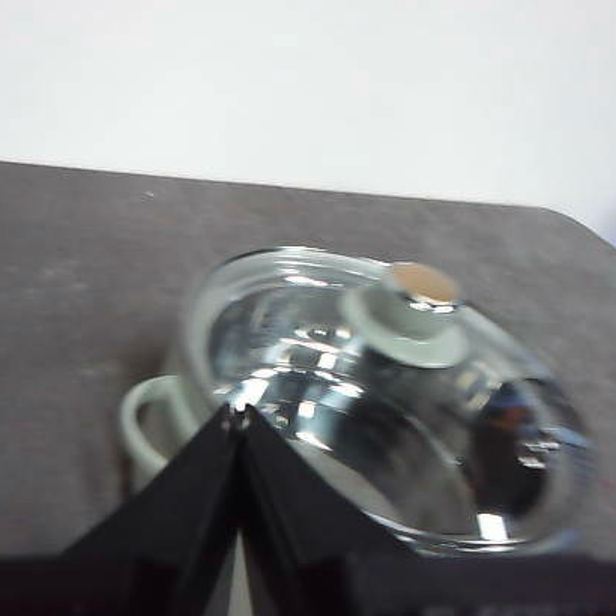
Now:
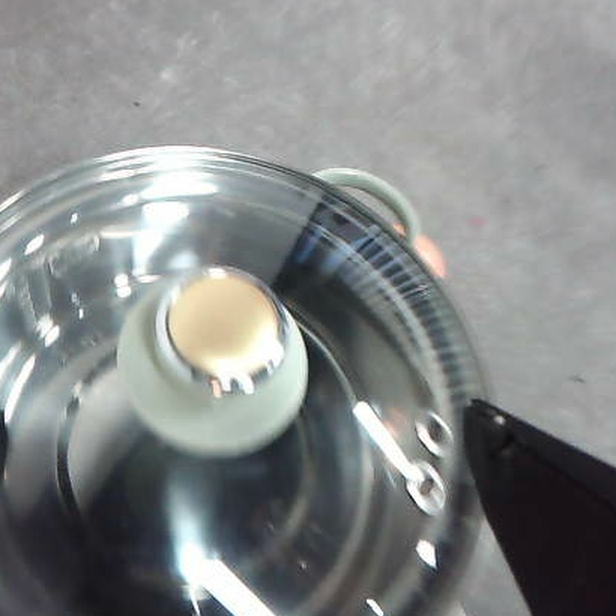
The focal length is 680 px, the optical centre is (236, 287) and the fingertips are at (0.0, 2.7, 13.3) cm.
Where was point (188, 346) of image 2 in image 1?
[405, 286]
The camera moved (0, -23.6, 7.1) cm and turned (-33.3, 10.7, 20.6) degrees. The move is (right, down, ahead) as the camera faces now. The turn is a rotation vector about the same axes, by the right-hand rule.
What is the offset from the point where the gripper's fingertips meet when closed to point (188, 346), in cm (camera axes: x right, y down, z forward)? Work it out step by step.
Match in image 1: (405, 286)
Lens distortion: small
Corrected for the turn = (405, 286) rotated by (33.3, -10.7, -20.6) degrees = (201, -198)
Disparity in y = -198 - 346 = -544 px
Pixels from centre = -198 - 287 = -485 px
Depth = (focal length * move down - pixels from centre * move ahead) / disparity = (680 * (-23.6) - (-485) * 7.1) / (-544) = (-16048 - (-3443.5)) / (-544) = -12604.5 / (-544) = 23.2 cm
Right of the camera = (x - centre x) * depth / focal length = (188 - 236) * 23.2 / 680 = -1.6 cm
Down from the camera = (y - centre y) * depth / focal length = (346 - 287) * 23.2 / 680 = 2.0 cm
From the fingertips = (right, down, depth) - fingertips = (-1.6, 2.0, 23.2) - (0.0, 2.7, 13.3) = (-1.6, -0.7, 9.9) cm
Would closing now pinch that exact spot? no
